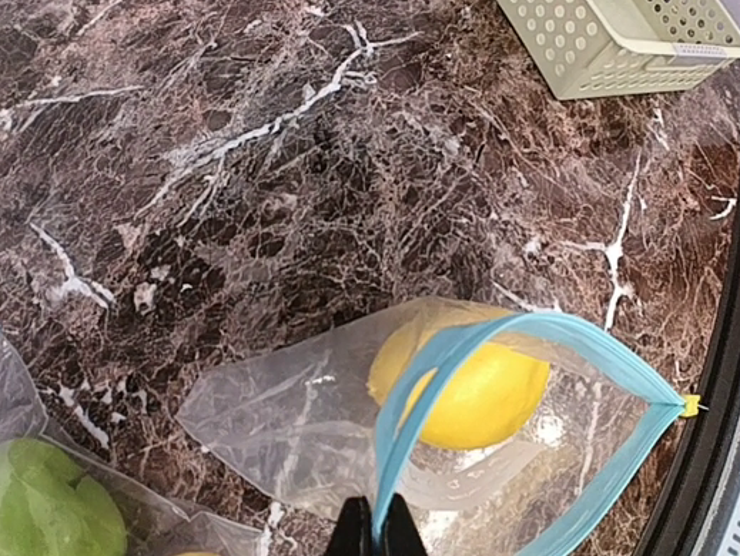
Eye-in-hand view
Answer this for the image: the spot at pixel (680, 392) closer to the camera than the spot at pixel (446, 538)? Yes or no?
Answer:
No.
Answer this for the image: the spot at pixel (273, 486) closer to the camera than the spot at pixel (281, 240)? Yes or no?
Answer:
Yes.
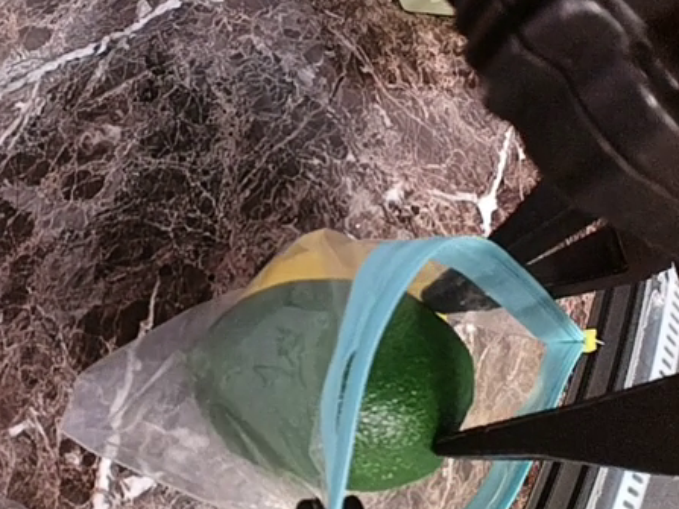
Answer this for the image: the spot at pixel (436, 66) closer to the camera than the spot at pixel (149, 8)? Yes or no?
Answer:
No.
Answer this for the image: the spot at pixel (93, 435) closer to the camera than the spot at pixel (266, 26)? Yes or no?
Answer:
Yes.
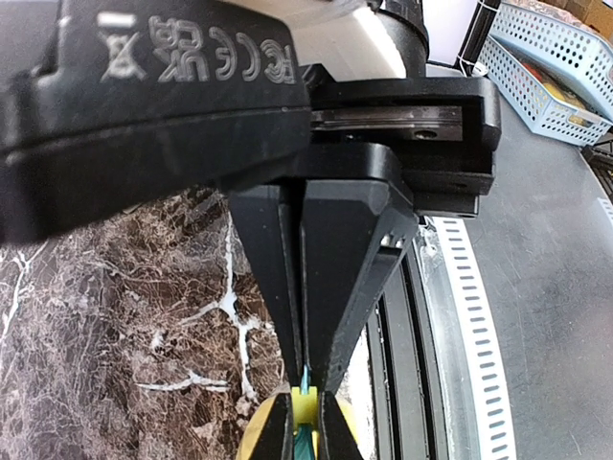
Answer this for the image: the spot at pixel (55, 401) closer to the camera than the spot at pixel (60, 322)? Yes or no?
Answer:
Yes.
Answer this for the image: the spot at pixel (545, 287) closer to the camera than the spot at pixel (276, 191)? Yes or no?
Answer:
No.
